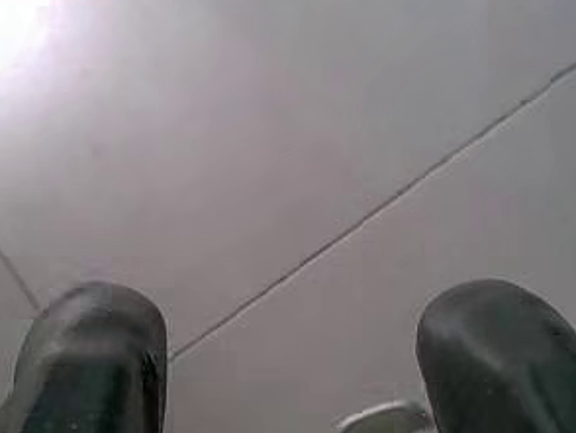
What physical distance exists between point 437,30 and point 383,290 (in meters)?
0.192

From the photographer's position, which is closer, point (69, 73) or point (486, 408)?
point (486, 408)

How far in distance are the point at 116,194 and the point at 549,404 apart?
22.09 inches

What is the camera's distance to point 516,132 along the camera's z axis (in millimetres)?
574

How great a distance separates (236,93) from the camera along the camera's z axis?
23.84 inches

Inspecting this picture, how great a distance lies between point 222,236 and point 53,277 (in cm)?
13.6

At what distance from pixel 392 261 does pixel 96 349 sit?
0.516 metres

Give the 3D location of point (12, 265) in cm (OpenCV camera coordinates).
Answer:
(-21.5, 3.9, 61.2)

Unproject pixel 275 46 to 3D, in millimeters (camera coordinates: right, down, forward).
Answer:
(-10, -125, 606)

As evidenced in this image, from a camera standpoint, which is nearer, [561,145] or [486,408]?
[486,408]

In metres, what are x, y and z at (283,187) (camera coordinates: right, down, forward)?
(-0.004, -0.021, 0.596)

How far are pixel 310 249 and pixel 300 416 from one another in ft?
0.402

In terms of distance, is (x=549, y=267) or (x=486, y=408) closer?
(x=486, y=408)

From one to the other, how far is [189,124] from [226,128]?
0.029 metres

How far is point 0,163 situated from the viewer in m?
0.623

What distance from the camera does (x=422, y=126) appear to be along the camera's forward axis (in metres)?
0.587

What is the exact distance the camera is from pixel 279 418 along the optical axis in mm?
577

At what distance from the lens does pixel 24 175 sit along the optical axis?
2.030 ft

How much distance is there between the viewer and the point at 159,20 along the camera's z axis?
0.619 metres

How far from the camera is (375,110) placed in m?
0.592

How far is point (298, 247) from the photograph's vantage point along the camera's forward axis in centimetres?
59.1
